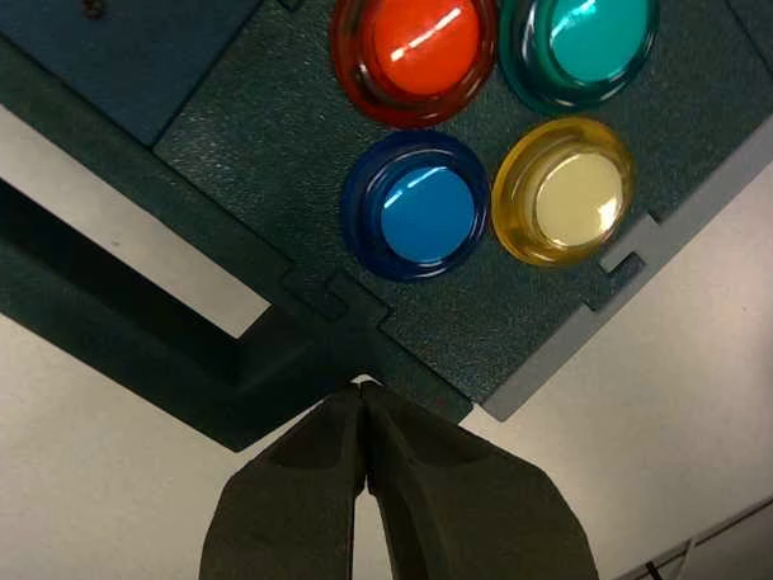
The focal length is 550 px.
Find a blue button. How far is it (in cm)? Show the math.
Location: (427, 210)
Edges: (392, 249), (462, 179)
Size in the image = sqrt((462 - 392)^2 + (249 - 179)^2) = 99 px
Real size: about 2.0 cm
Distance = focal length * real size / size in the image = 550 * 2.0 / 99 = 11.1 cm
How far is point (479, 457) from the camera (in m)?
0.090
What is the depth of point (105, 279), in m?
0.122
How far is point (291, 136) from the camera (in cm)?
11.0
